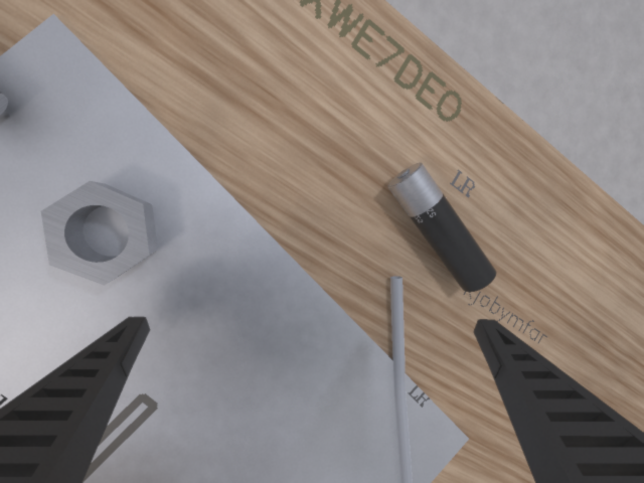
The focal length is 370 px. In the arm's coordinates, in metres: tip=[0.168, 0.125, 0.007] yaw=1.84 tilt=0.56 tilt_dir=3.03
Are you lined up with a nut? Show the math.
Nut: at (73, 243)
Where the gripper would land: (291, 293)
Error right in the picture ≈ -0.081 m
Error up in the picture ≈ 0.025 m
Picture right, in the arm's axes = (cos(yaw), sin(yaw)) = (cos(1.84), sin(1.84)) = (-0.266, 0.964)
Picture up, in the arm's axes = (-sin(yaw), cos(yaw)) = (-0.964, -0.266)
Move = error right · picture right + error up · picture up = -0.081 · (-0.266, 0.964) + 0.025 · (-0.964, -0.266) = (-0.003, -0.085) m
New position = tip + move = (0.168, 0.125) + (-0.003, -0.085) = (0.165, 0.040) m
Distance to move = √((-0.003)² + (-0.085)²) = 0.085 m
Lined up (within 0.02 m)? 0.085 ≥ 0.02, so no
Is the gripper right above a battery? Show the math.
Battery: at (442, 227)
Where the gripper would land: (291, 293)
Error right in the picture ≈ 0.066 m
Error up in the picture ≈ 0.031 m
Picture right, in the arm's axes = (cos(yaw), sin(yaw)) = (cos(1.84), sin(1.84)) = (-0.266, 0.964)
Picture up, in the arm's axes = (-sin(yaw), cos(yaw)) = (-0.964, -0.266)
Move = error right · picture right + error up · picture up = 0.066 · (-0.266, 0.964) + 0.031 · (-0.964, -0.266) = (-0.047, 0.055) m
New position = tip + move = (0.168, 0.125) + (-0.047, 0.055) = (0.121, 0.180) m
Distance to move = √((-0.047)² + 0.055²) = 0.072 m
Lined up (within 0.02 m)? 0.072 ≥ 0.02, so no
